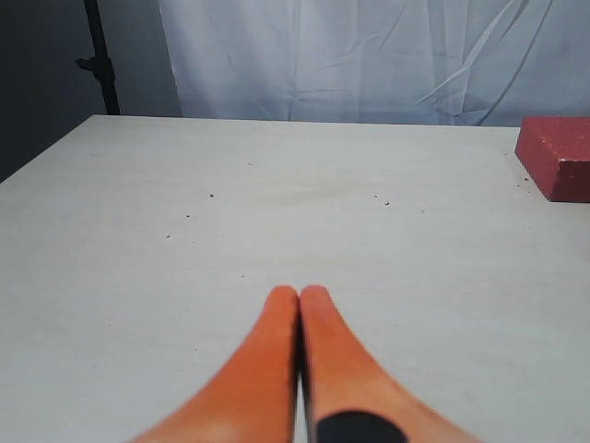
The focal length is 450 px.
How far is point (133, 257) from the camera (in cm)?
42.4
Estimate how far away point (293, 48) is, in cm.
67.7
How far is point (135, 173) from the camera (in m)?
0.567
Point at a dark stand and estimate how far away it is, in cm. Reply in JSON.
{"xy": [100, 60], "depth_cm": 70.8}
